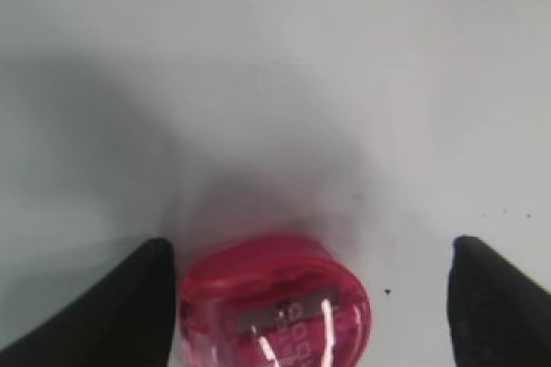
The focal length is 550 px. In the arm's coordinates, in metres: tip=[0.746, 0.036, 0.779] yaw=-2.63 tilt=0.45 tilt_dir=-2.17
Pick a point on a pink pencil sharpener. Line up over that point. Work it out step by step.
Pink pencil sharpener: at (274, 324)
Going straight down, the gripper lands at: (311, 277)
Offset right in the image ≈ -0.010 m
Offset up in the image ≈ -0.008 m
Image right, in the arm's axes = (cos(yaw), sin(yaw)) = (cos(-2.63), sin(-2.63)) = (-0.872, -0.490)
Image up, in the arm's axes = (-sin(yaw), cos(yaw)) = (0.490, -0.872)
Move = offset right · image right + offset up · image up = -0.010 · (-0.872, -0.490) + (-0.008) · (0.490, -0.872) = (0.005, 0.012) m
Goal = tip + move = (0.746, 0.036) + (0.005, 0.012) = (0.751, 0.048) m
Distance to move = √(0.005² + 0.012²) = 0.013 m
Already lined up (within 0.02 m)? 0.013 < 0.02, so yes
